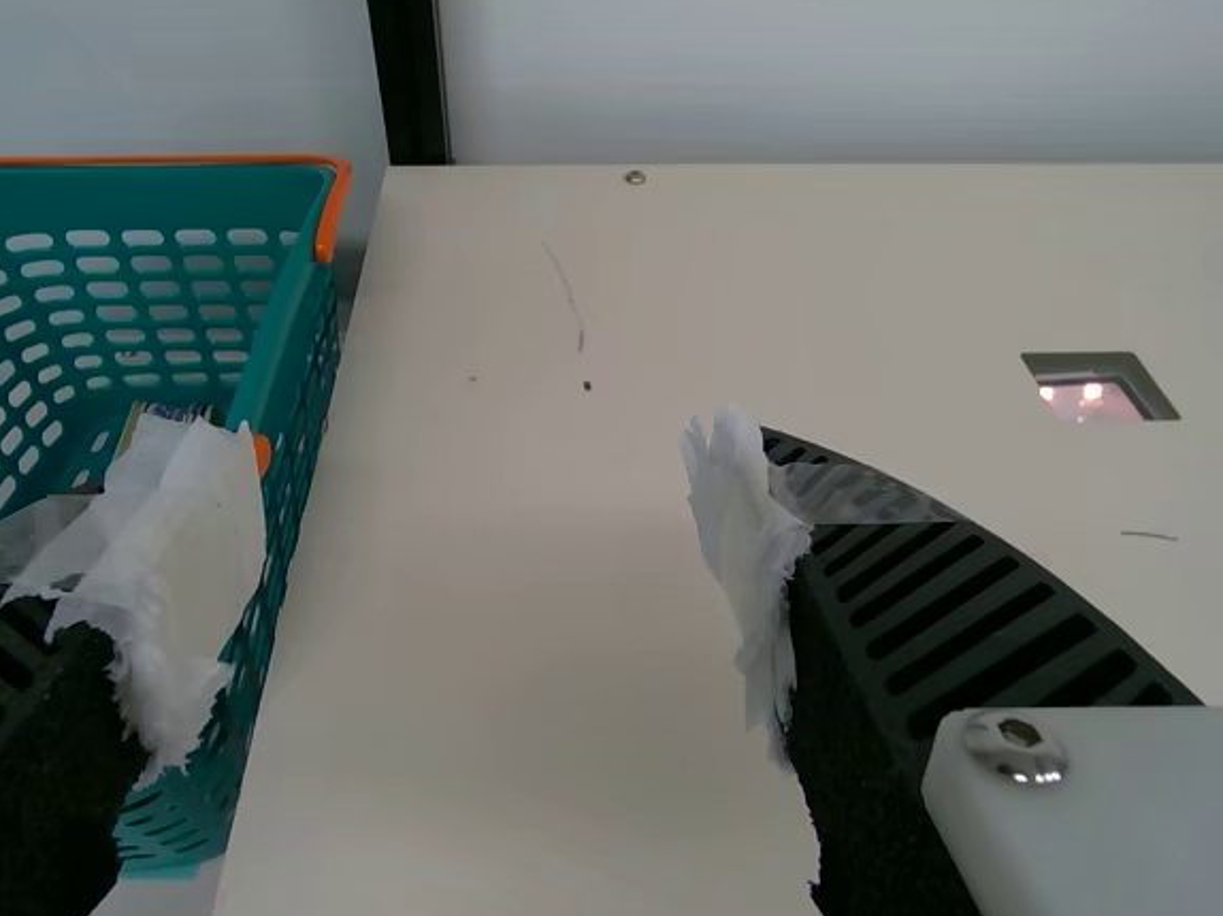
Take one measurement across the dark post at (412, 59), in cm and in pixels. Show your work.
Actual span: about 4.3 cm
Endpoints: (377, 63), (442, 56)
Span in the image = sqrt((442 - 377)^2 + (63 - 56)^2) = 65 px
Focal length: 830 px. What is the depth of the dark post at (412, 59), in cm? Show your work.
Distance = focal length * actual span / span in the image = 830 * 4.3 / 65 = 54.9 cm
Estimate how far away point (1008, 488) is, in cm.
38.7
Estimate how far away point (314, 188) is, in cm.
48.6
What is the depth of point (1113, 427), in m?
0.412
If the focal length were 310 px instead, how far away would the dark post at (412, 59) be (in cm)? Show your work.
Distance = focal length * actual span / span in the image = 310 * 4.3 / 65 = 20.5 cm
